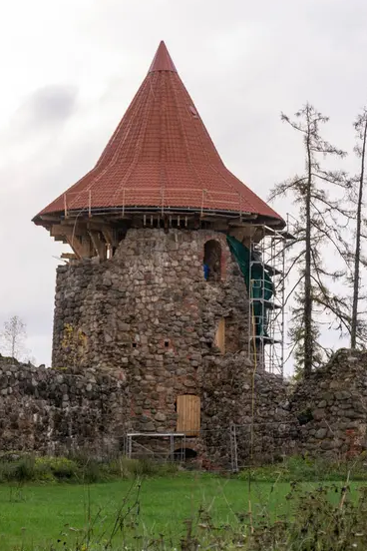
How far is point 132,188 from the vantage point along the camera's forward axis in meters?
35.0

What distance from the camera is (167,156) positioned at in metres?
36.6

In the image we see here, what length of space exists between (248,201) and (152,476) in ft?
35.1

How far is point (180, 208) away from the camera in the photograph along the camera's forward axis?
3449 centimetres

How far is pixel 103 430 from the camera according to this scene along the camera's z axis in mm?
32287

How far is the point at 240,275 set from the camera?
36195mm

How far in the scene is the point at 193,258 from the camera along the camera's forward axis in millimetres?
35156

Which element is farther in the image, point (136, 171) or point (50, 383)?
point (136, 171)

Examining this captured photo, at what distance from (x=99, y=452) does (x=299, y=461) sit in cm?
499

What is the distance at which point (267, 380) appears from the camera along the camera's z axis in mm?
33957

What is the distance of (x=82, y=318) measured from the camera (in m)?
35.5

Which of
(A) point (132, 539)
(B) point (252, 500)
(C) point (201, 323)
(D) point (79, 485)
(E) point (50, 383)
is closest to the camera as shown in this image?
(A) point (132, 539)

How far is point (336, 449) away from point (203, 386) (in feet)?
15.4

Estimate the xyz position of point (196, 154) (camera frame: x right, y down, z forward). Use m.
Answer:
(0.41, -3.73, 37.18)

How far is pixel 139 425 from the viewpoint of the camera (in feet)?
113

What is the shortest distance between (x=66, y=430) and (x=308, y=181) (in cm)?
1263

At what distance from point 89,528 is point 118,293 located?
69.3ft

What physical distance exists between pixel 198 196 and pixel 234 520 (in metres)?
19.2

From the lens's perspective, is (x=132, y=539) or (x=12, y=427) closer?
(x=132, y=539)

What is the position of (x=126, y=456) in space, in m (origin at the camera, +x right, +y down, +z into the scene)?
(-1.45, 4.56, 30.49)

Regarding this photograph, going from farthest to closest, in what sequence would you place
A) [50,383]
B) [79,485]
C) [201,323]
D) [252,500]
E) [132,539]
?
[201,323], [50,383], [79,485], [252,500], [132,539]

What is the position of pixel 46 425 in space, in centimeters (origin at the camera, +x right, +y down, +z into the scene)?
(-331, 362, 2919)

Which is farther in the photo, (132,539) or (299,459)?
(299,459)
